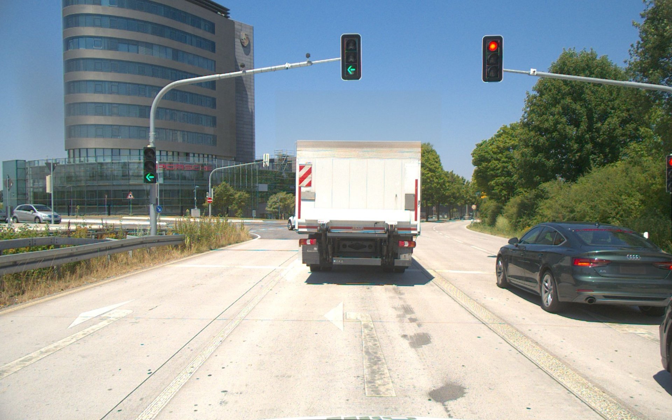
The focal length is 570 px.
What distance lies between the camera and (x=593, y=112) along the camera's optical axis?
41.3 metres

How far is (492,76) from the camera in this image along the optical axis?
17676 millimetres

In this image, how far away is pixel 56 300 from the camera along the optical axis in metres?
9.38

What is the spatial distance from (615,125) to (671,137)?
2067 cm

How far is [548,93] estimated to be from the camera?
1691 inches

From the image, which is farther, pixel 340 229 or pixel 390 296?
pixel 340 229

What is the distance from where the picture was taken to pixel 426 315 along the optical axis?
332 inches

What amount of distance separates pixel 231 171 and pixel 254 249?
144ft

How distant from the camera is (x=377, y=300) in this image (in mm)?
9824

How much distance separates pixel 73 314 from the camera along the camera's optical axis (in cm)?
815

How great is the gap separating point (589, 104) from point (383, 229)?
35.1 metres

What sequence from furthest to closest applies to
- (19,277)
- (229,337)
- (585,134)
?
(585,134), (19,277), (229,337)

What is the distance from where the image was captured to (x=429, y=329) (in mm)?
7405

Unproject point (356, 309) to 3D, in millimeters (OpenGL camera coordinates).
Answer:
(236, -1534, -8797)

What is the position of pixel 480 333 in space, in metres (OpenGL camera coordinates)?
(1.77, -1.54, -7.19)

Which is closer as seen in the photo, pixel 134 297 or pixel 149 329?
pixel 149 329

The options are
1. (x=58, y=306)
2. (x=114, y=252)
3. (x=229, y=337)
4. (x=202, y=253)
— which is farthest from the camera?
(x=202, y=253)

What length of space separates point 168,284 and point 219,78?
8676mm

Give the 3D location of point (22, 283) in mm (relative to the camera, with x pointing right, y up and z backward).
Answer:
(-5739, -1324, -10169)

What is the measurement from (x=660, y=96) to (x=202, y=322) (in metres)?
18.0

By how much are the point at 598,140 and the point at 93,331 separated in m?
41.1

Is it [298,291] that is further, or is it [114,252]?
[114,252]

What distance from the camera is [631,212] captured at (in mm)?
27396
